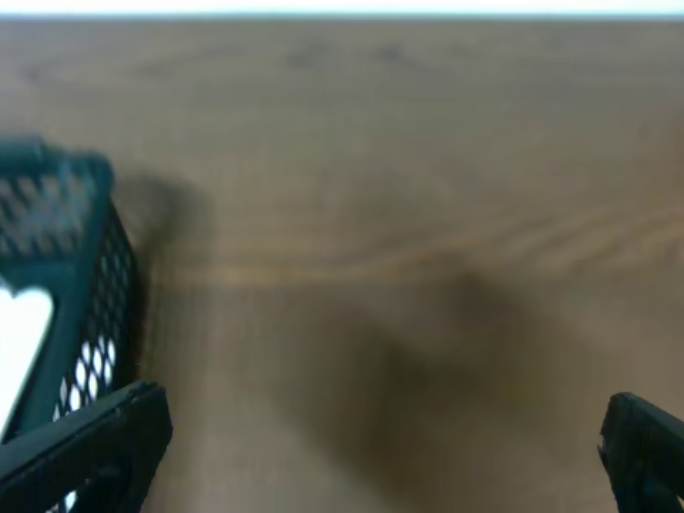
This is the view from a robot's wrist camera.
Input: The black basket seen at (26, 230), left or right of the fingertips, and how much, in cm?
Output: 22.0 cm left.
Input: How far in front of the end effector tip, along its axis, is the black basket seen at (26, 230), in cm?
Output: Around 18.9 cm.
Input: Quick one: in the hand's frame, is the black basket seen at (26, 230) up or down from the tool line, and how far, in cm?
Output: 3.2 cm down.
